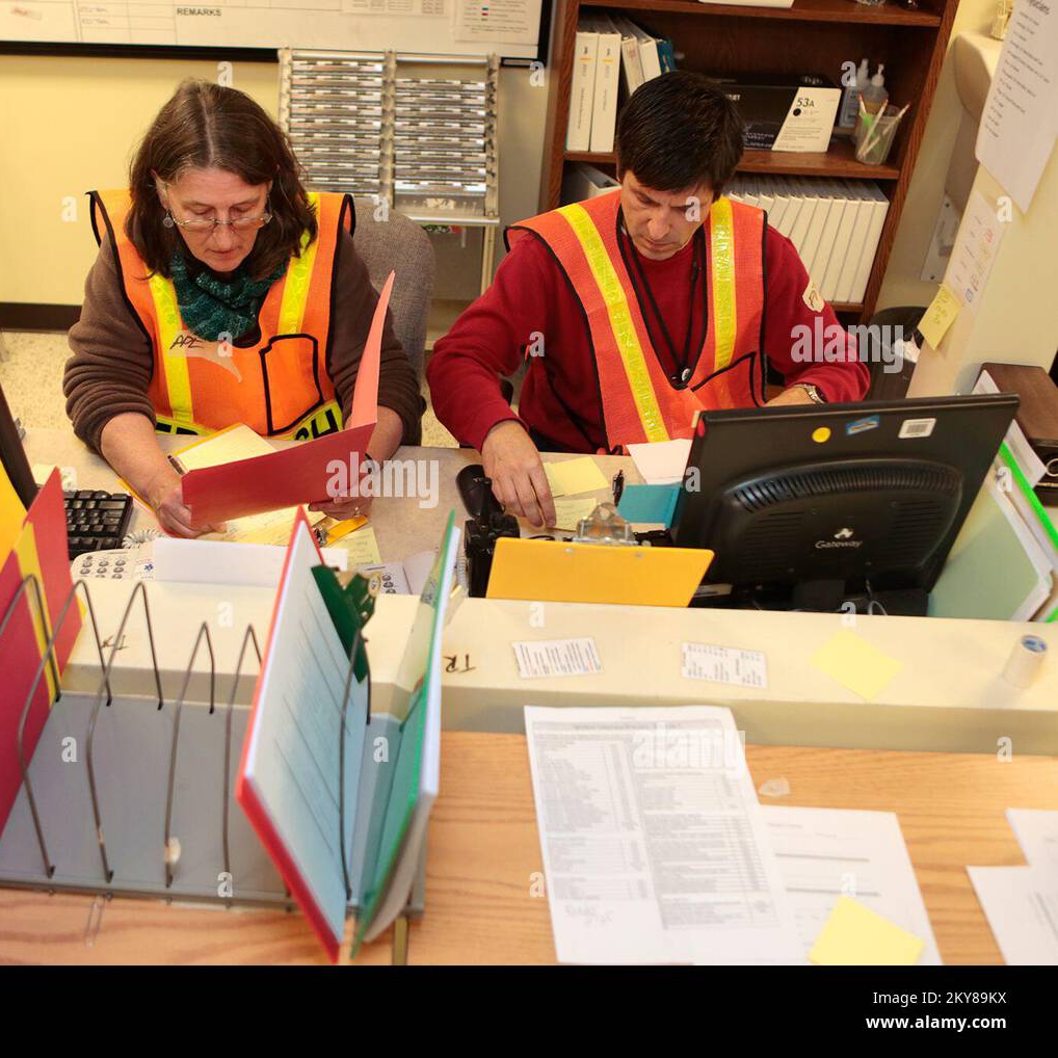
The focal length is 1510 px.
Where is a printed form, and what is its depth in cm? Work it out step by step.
Position in the image: (654, 838)
Opposite edges: (562, 708), (743, 962)
Span in the image = √((743 − 562)² + (962 − 708)²) = 312 px
Actual span ≈ 21.5 cm
Depth = focal length × actual span / span in the image = 1510 × 21.5 / 312 = 104.1 cm
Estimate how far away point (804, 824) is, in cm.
105.7
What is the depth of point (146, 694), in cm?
111.8
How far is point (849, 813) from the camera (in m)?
1.07
